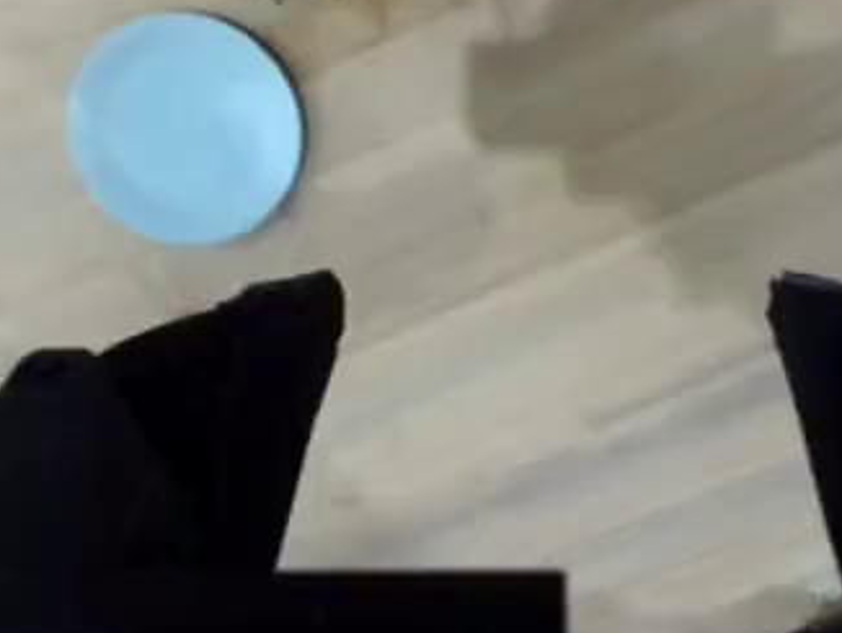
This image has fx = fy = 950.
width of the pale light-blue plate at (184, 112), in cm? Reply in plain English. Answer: The estimated width of the pale light-blue plate at (184, 112) is 11.7 cm.
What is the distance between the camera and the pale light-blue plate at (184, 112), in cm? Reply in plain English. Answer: Relative to the camera, the pale light-blue plate at (184, 112) sits at a depth of 46.3 cm.
